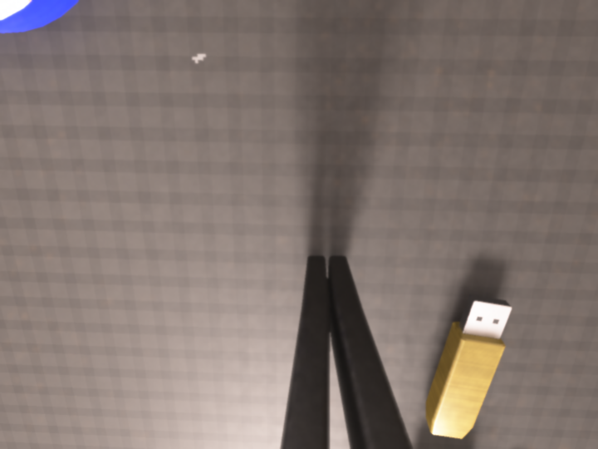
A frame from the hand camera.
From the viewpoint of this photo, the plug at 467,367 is 129mm away.
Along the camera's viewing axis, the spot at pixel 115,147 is 120mm out.
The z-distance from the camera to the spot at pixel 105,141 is 120mm.
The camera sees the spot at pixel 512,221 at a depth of 123mm.
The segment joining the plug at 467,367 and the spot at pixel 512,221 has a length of 48mm.
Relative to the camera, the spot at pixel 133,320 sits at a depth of 141mm.
